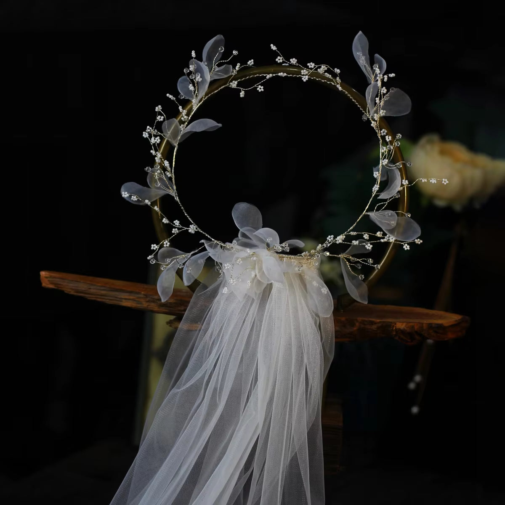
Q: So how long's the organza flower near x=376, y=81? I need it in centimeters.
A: 7 centimeters
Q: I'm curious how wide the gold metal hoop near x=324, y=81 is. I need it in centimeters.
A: 21 centimeters
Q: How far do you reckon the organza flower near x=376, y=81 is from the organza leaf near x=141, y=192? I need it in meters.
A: 0.21 meters
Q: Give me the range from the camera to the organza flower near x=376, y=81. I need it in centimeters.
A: 71 centimeters
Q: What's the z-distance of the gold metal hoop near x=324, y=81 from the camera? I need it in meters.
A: 0.72 meters
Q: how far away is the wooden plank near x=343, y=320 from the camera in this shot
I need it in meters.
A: 0.72 meters
